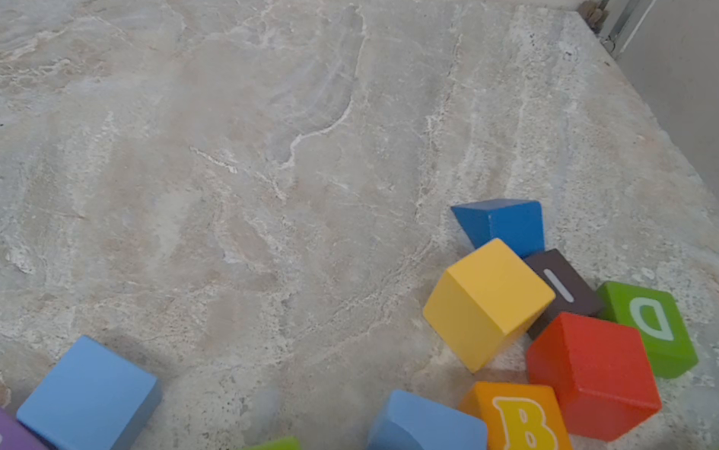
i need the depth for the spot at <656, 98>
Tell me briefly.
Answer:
Maybe 442 mm.
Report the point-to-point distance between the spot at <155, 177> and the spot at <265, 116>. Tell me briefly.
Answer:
Somewhere around 70 mm.
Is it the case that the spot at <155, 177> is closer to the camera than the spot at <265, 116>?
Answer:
Yep.
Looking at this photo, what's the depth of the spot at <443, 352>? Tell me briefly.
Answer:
That's 208 mm.
